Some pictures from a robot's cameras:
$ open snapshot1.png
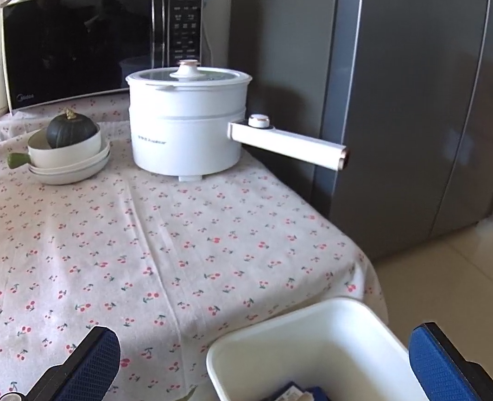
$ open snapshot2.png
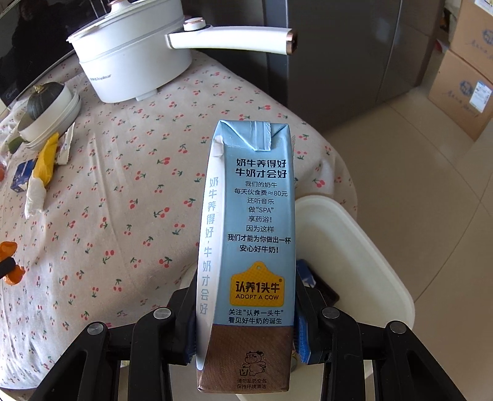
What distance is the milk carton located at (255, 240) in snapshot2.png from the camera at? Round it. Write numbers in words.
Eight centimetres
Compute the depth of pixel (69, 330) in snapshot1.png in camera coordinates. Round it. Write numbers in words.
Twenty-eight centimetres
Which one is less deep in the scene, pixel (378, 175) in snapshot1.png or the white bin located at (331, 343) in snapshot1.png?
The white bin located at (331, 343) in snapshot1.png
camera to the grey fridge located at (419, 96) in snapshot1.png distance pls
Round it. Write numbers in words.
Sixty-four centimetres
